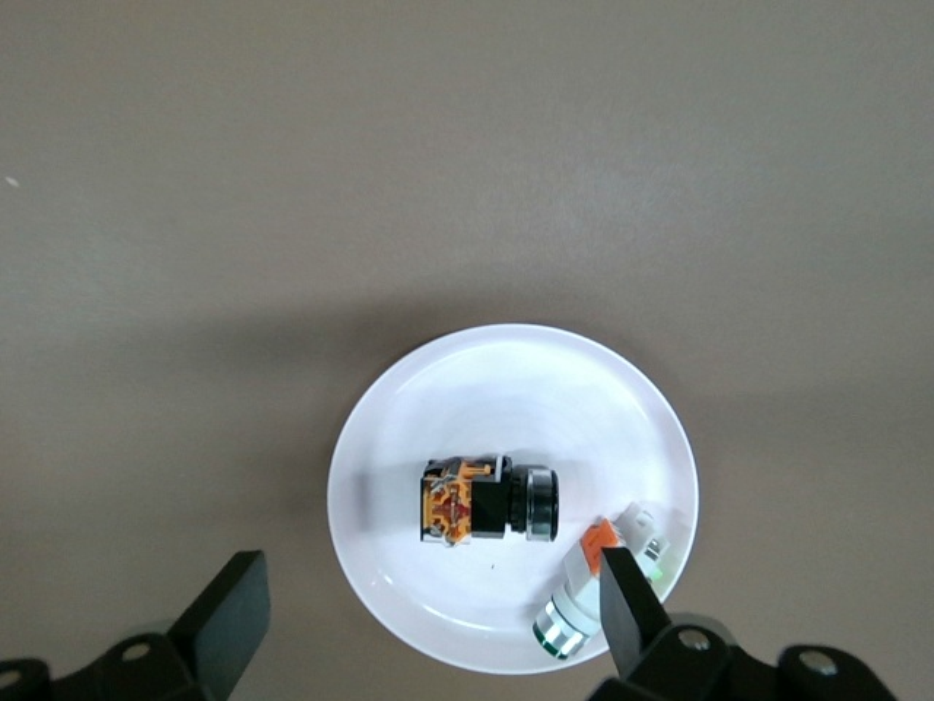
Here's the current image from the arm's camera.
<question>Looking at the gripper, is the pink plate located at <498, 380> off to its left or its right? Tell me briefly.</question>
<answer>Hmm, right.</answer>
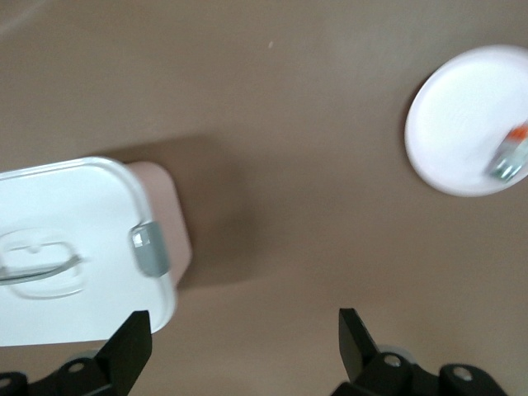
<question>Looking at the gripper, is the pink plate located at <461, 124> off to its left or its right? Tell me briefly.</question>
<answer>Hmm, right.</answer>
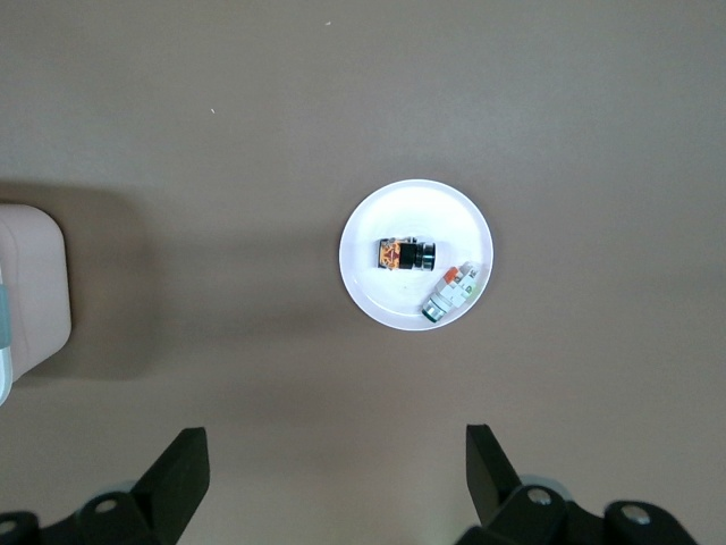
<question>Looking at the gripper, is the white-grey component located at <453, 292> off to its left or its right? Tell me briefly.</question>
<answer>Hmm, right.</answer>
